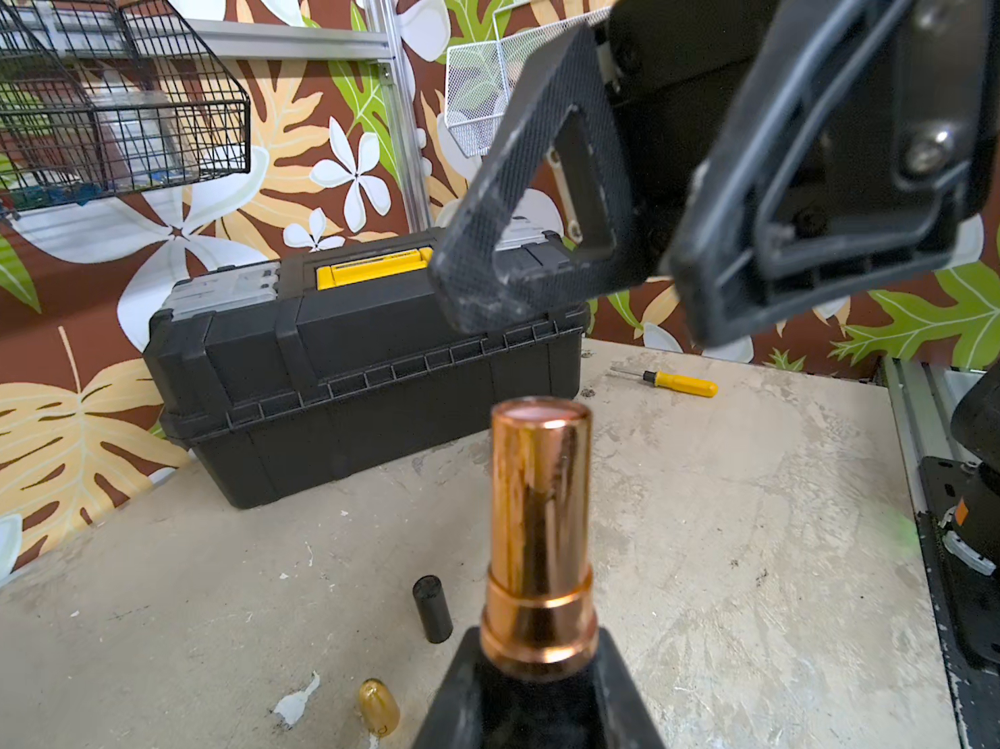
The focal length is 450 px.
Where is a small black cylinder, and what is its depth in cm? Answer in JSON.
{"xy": [431, 609], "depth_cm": 31.3}
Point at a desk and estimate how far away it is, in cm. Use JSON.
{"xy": [773, 533], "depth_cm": 38.8}
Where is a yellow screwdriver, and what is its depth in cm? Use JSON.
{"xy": [679, 383], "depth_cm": 56.5}
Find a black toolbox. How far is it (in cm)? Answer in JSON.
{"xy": [353, 377], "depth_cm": 42.5}
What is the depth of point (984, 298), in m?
0.518
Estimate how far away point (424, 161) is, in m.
0.780
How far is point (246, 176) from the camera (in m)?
0.567
